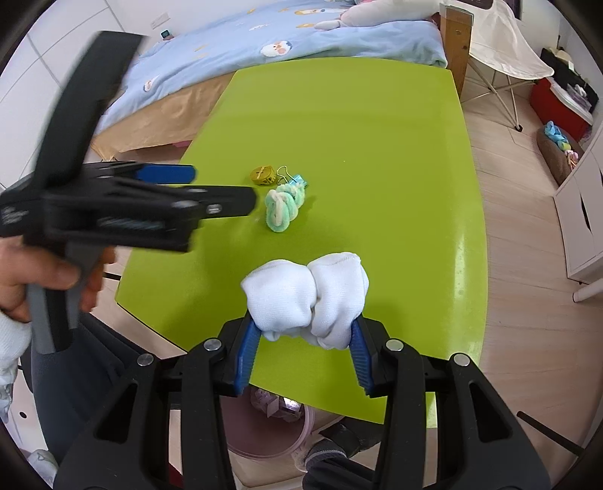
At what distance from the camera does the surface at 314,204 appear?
Maybe 0.239 m.
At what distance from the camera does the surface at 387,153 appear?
Maybe 0.248 m.
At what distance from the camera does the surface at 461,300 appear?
Maybe 0.171 m.
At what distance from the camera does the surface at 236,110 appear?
Maybe 0.359 m.
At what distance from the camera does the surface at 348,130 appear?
Maybe 0.275 m.
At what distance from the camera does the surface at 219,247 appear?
Maybe 0.242 m.
